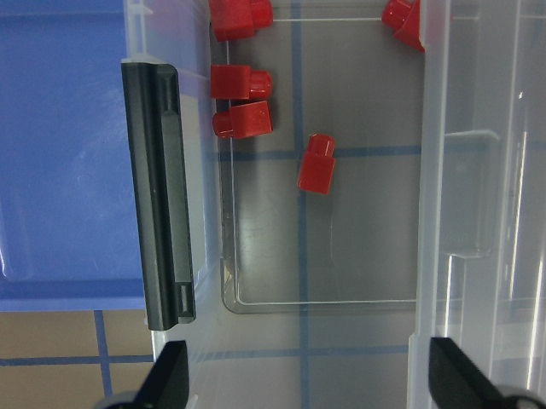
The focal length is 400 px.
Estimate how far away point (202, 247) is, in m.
0.373
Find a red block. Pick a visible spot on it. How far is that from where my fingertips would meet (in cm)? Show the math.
Where the fingertips would meet: pixel (305, 347), depth ≈ 16.0 cm
Red block: pixel (317, 165), depth ≈ 38.5 cm
Forward = object depth − fingertip depth = 38.5 − 16.0 = 22.5 cm
Right of the fingertips ≈ 2.9 cm
Down from the fingertips ≈ -9.7 cm
Straight-line distance = √(forward² + right² + down²) = √(22.5² + 2.9² + (-9.7)²) = 24.7 cm
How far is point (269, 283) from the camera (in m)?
0.451
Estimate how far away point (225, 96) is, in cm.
37.4
